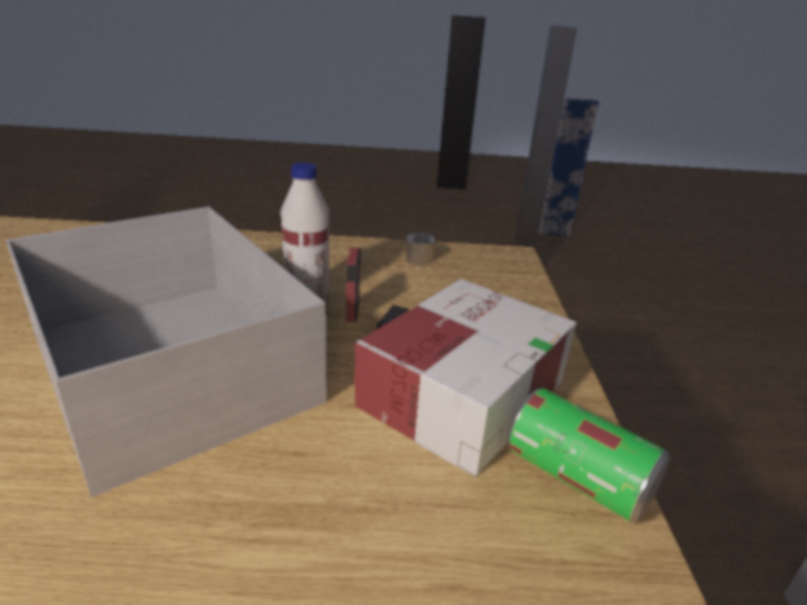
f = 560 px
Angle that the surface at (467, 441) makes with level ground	90°
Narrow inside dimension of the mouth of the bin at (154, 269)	217 millimetres
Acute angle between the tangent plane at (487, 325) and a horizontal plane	0°
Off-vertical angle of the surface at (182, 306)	89°
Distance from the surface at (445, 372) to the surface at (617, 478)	164 millimetres
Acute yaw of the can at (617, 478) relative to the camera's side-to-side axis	42°
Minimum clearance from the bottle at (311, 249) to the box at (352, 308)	28 millimetres
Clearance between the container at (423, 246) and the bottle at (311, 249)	164 millimetres
